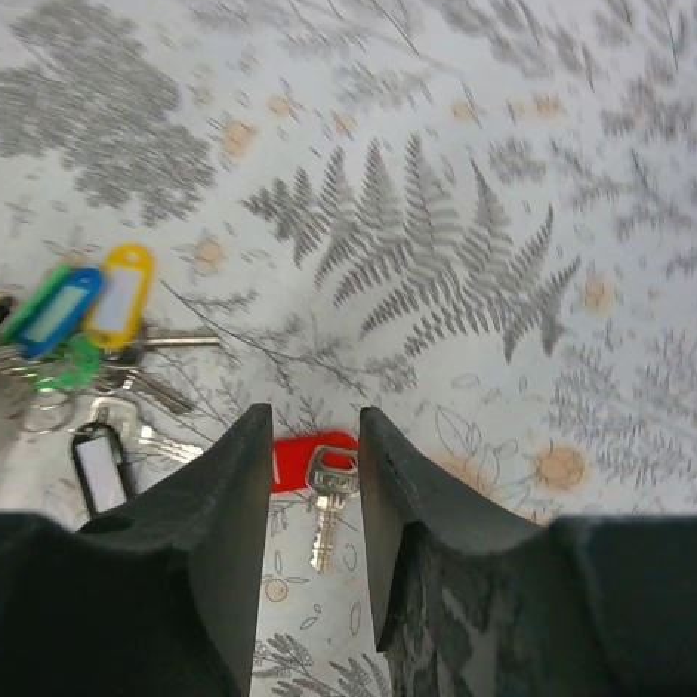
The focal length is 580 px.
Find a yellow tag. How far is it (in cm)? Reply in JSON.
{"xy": [113, 323], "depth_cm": 25.2}
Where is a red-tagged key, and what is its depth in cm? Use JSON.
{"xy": [290, 452], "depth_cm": 24.6}
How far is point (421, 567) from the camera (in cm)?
6.1
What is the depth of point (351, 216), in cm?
26.8
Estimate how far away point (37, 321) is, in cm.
23.2
